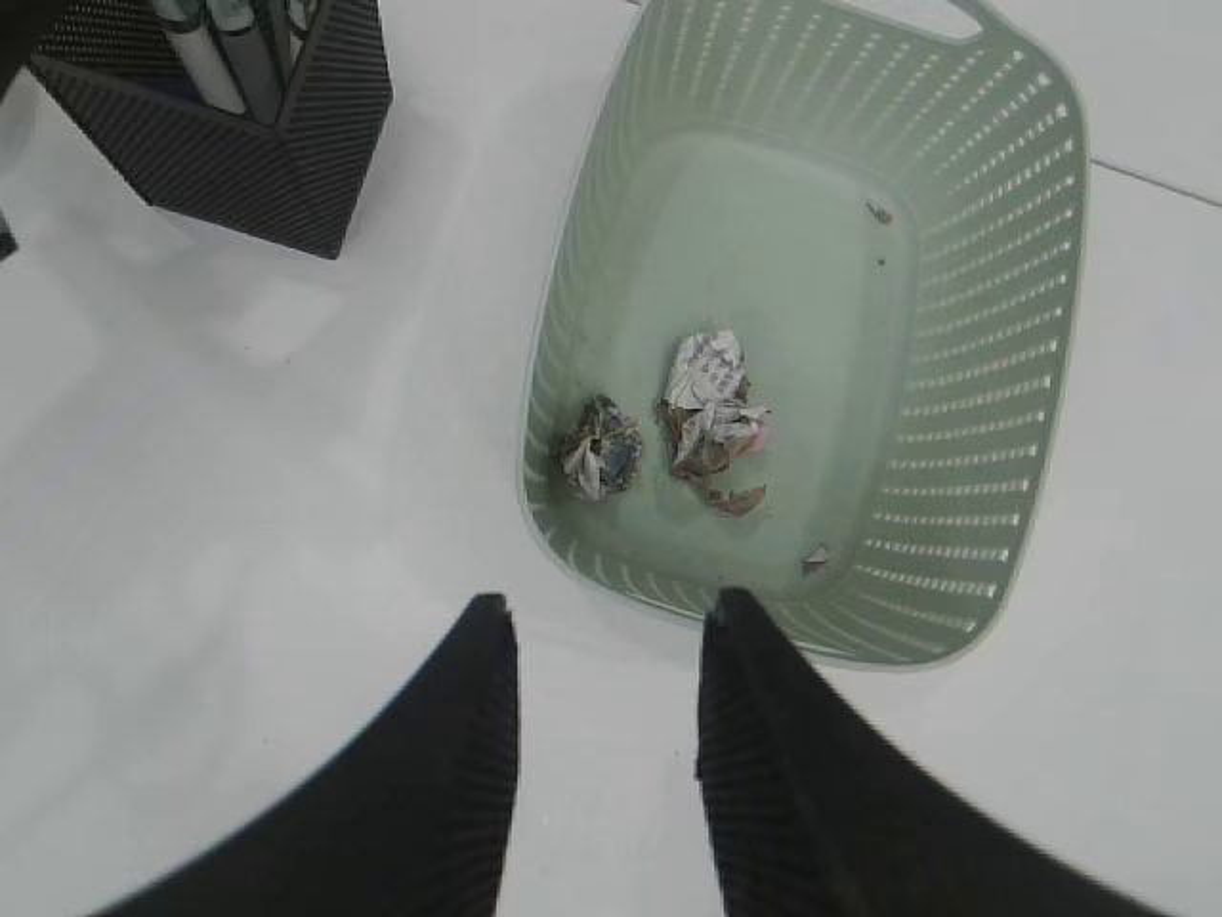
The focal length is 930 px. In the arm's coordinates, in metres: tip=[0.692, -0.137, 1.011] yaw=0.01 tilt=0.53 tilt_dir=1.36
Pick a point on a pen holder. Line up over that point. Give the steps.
Pen holder: pixel (281, 182)
Going straight down, the gripper lands at: (517, 545)
Gap right in the picture ≈ -0.074 m
Gap up in the picture ≈ 0.112 m
Picture right, in the arm's axes = (cos(yaw), sin(yaw)) = (cos(0.01), sin(0.01)) = (1.000, 0.010)
Picture up, in the arm's axes = (-sin(yaw), cos(yaw)) = (-0.010, 1.000)
Move = gap right × picture right + gap up × picture up = -0.074 × (1.000, 0.010) + 0.112 × (-0.010, 1.000) = (-0.075, 0.111) m
Goal = tip + move = (0.692, -0.137) + (-0.075, 0.111) = (0.617, -0.026) m
Distance to move = √((-0.075)² + 0.111²) = 0.134 m
Lined up to begin with (within 0.02 m)? 0.134 ≥ 0.02, so no
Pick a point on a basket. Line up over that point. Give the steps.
Basket: pixel (833, 182)
Going straight down, the gripper lands at: (517, 545)
Gap right in the picture ≈ 0.128 m
Gap up in the picture ≈ 0.146 m
Picture right, in the arm's axes = (cos(yaw), sin(yaw)) = (cos(0.01), sin(0.01)) = (1.000, 0.010)
Picture up, in the arm's axes = (-sin(yaw), cos(yaw)) = (-0.010, 1.000)
Move = gap right × picture right + gap up × picture up = 0.128 × (1.000, 0.010) + 0.146 × (-0.010, 1.000) = (0.127, 0.147) m
Goal = tip + move = (0.692, -0.137) + (0.127, 0.147) = (0.819, 0.010) m
Distance to move = √(0.127² + 0.147²) = 0.194 m
Lined up to begin with (within 0.02 m)? 0.194 ≥ 0.02, so no
